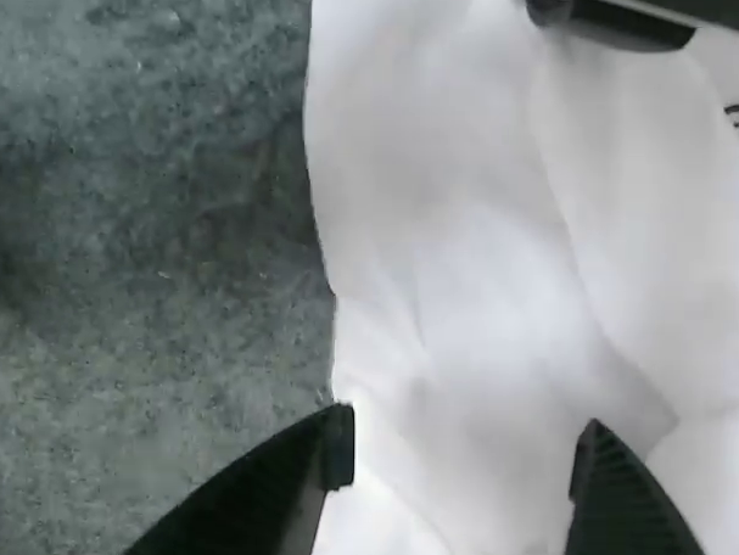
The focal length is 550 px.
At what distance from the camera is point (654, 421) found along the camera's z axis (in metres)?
0.20

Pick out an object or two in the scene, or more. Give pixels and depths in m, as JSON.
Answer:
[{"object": "white shirt", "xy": [469, 268], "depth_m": 0.182}]

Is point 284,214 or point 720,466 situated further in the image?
point 720,466

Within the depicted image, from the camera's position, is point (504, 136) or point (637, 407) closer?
point (504, 136)

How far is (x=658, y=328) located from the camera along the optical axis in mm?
186

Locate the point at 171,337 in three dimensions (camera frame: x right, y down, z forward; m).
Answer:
(-0.065, 0.020, 0.182)

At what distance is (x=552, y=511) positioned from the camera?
20.3 cm

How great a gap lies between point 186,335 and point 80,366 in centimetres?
3.5

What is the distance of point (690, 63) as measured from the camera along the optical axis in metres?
0.16

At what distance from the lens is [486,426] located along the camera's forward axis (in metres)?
0.19

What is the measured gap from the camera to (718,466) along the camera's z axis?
0.21 metres

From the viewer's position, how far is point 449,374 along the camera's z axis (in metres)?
0.18

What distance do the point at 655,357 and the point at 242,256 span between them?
145 millimetres

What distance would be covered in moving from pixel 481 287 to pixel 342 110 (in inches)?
2.86

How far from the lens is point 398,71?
0.533 feet

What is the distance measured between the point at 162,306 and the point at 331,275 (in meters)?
0.06

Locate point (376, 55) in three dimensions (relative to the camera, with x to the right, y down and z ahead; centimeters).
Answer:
(0.2, -6.5, 16.1)
